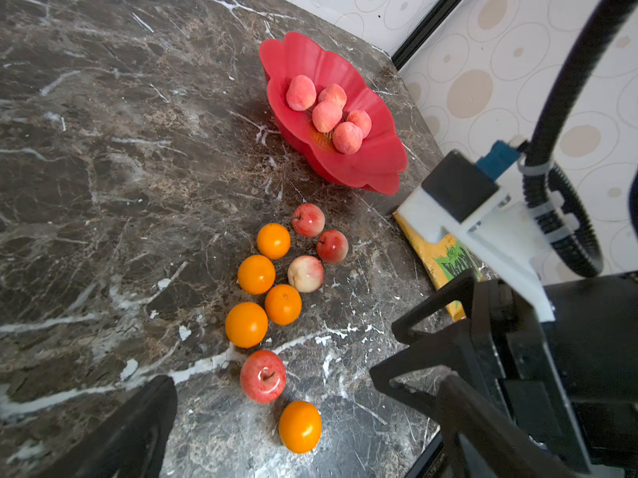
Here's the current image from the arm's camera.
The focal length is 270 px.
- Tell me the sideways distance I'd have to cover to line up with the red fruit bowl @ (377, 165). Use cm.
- Best guess: 11 cm to the right.
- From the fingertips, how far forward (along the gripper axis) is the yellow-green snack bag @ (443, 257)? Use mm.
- 302 mm from the fingertips.
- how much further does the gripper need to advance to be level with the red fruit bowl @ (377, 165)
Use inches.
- Approximately 14 in.
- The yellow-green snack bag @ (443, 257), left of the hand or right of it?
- I'd say right.
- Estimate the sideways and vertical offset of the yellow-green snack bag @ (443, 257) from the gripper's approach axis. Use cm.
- It's 22 cm to the right and 13 cm down in the gripper's frame.
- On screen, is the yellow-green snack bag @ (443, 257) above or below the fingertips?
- In the picture, the yellow-green snack bag @ (443, 257) is above the fingertips.
